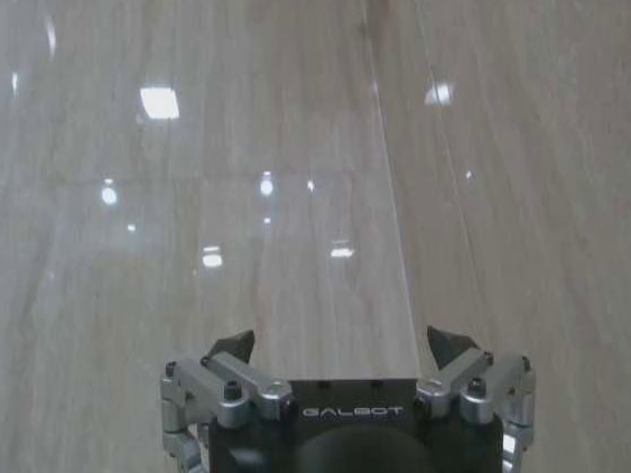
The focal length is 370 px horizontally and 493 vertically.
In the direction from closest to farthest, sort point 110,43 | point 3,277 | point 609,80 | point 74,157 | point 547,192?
point 609,80 < point 547,192 < point 3,277 < point 74,157 < point 110,43

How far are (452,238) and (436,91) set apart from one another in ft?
0.63

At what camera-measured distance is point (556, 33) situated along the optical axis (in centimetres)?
34.8

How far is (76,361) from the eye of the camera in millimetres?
645

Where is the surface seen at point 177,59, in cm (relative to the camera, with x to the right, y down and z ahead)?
(-32.4, -31.1, 85.3)

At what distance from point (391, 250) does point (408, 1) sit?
0.38 meters

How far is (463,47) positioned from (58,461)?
2.605 ft

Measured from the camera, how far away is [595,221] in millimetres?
313

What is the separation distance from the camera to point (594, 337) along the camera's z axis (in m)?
0.32

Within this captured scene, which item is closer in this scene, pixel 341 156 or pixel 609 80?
pixel 609 80

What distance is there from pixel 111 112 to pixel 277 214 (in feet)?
1.33

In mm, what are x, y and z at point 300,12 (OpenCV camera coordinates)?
(-38, -434, 930)

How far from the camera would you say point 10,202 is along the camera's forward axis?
2.380 ft

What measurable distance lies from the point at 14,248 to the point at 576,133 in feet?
2.96

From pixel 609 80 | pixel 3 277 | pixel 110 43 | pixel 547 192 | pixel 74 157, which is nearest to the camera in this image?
pixel 609 80

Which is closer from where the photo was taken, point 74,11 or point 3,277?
point 3,277

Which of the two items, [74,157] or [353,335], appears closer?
[353,335]

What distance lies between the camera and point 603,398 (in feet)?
1.03

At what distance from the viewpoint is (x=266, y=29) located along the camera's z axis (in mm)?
904

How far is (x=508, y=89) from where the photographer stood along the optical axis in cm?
42.6

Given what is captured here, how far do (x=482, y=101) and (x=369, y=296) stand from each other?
1.154 feet

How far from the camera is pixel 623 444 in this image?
297 mm

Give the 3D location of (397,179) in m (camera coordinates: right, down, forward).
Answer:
(0.186, -0.097, 0.820)
